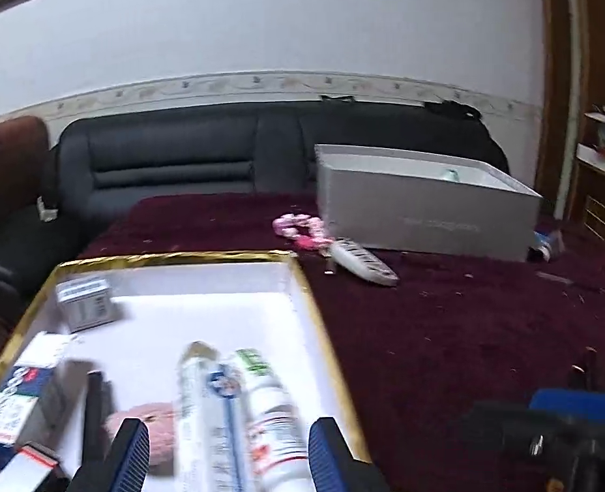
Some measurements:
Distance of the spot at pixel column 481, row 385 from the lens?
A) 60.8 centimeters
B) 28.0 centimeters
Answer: B
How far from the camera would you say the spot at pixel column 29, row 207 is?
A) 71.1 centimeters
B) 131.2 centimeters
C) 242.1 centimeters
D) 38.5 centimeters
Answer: B
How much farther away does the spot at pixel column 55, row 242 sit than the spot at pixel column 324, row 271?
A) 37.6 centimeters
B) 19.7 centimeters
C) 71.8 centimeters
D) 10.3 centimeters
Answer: C
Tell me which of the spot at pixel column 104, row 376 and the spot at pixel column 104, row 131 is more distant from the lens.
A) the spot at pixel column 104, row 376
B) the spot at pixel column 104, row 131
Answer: B
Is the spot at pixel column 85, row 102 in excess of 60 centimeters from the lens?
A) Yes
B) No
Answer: A
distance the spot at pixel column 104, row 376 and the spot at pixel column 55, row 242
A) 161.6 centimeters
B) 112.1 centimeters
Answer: B
